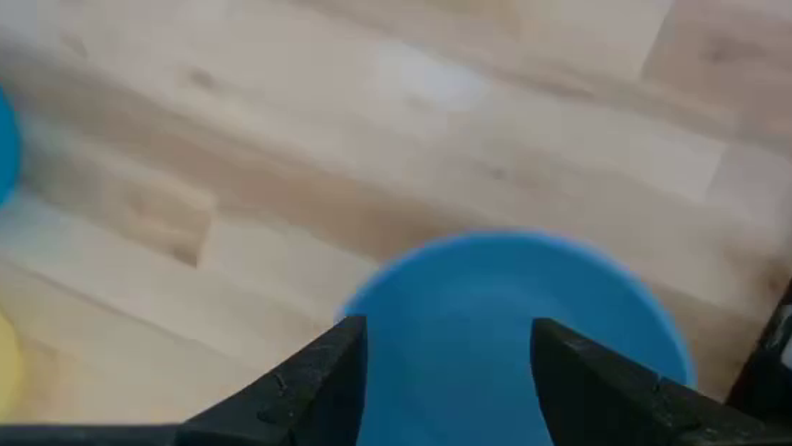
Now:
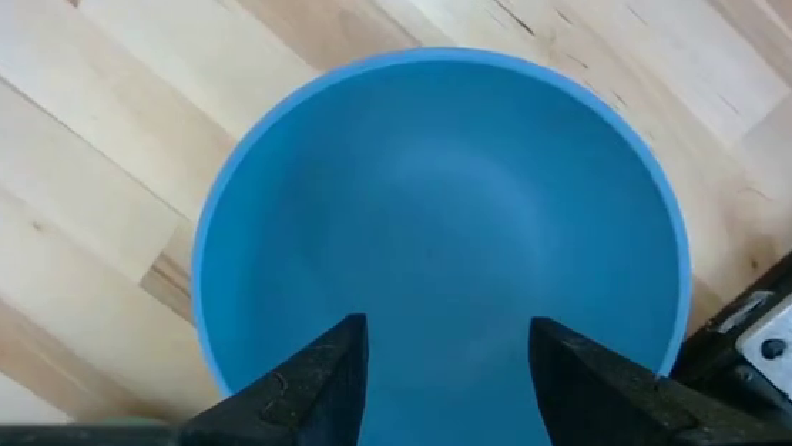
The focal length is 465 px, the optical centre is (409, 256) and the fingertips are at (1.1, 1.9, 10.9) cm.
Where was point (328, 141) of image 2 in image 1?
[392, 312]
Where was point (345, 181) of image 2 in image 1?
[411, 330]
